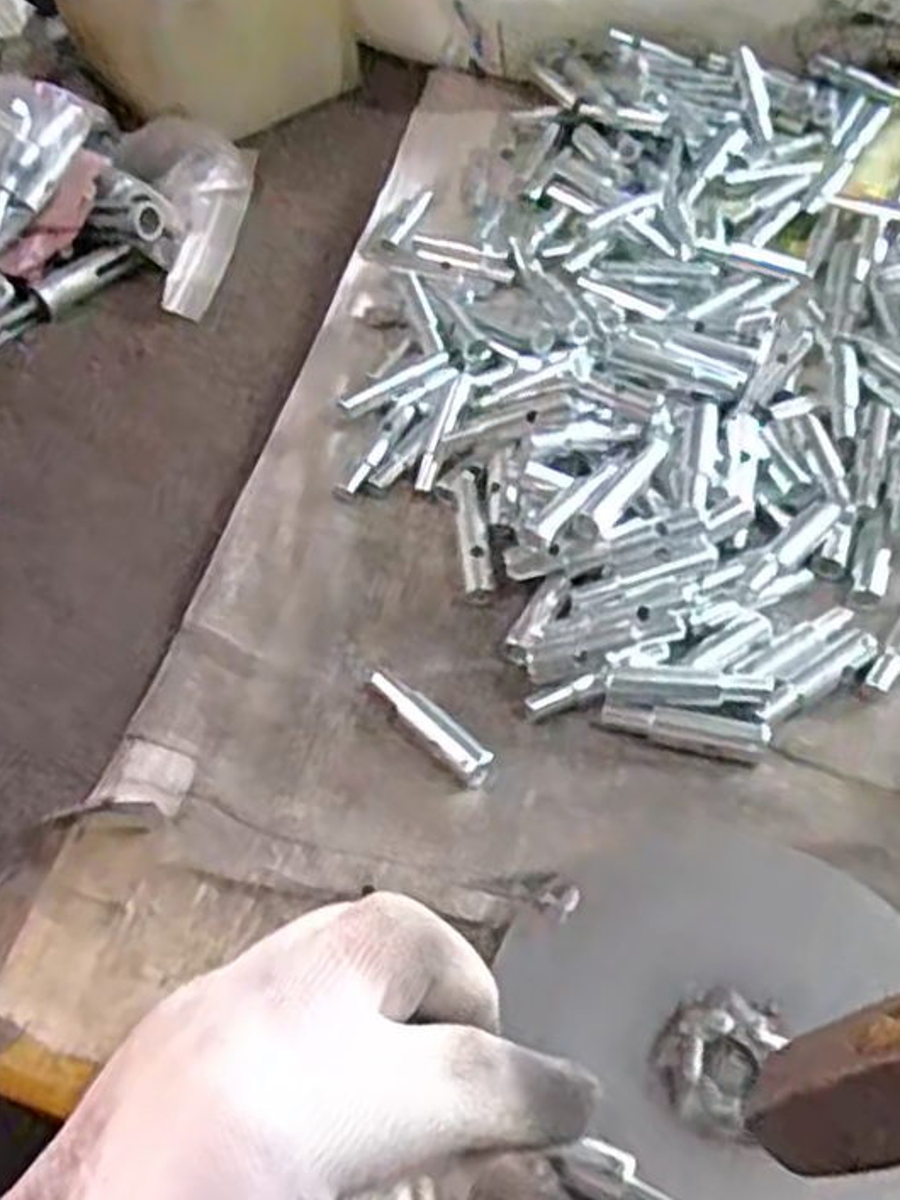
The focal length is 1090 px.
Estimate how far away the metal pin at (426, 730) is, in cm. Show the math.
Endpoints: (370, 675), (487, 777)
Real span ≈ 5.0 cm
Span in pixels = √((487 − 370)² + (777 − 675)²) = 155 px
Depth = focal length × real span / span in pixels = 1090 × 5.0 / 155 = 35.2 cm
